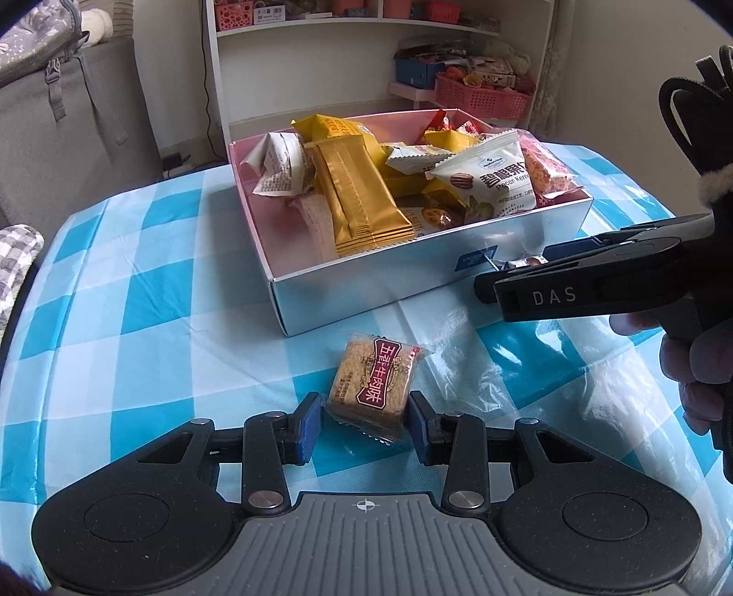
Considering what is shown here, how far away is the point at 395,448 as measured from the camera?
5.91 inches

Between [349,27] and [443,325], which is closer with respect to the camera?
[443,325]

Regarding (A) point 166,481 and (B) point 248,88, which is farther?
(B) point 248,88

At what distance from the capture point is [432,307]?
8.04 inches

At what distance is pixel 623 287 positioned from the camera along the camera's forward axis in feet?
0.31

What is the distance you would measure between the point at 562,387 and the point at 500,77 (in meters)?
1.00

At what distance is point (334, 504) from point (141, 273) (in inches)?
9.20

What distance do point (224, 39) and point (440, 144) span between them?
0.98 m

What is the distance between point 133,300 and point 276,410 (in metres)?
0.14

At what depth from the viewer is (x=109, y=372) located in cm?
16.3

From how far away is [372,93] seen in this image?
109.7cm

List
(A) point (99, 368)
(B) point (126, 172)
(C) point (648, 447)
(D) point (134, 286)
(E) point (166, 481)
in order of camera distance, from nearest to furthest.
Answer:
(E) point (166, 481)
(C) point (648, 447)
(A) point (99, 368)
(D) point (134, 286)
(B) point (126, 172)

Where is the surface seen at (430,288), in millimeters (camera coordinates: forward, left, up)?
(208, -39, 18)

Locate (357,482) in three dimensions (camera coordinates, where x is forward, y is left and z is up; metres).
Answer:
(0.140, 0.005, -0.074)

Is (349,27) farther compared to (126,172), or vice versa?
(349,27)

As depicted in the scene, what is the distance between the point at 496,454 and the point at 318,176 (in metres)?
0.17

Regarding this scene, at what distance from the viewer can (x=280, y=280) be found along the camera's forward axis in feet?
0.51

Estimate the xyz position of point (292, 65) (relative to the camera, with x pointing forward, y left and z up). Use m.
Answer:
(0.906, 0.255, 0.848)

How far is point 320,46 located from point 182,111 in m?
0.51

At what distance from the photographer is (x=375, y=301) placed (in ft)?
0.65

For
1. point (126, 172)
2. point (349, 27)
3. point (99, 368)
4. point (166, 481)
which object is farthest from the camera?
point (349, 27)

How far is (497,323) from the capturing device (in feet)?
0.65

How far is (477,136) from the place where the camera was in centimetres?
29.4
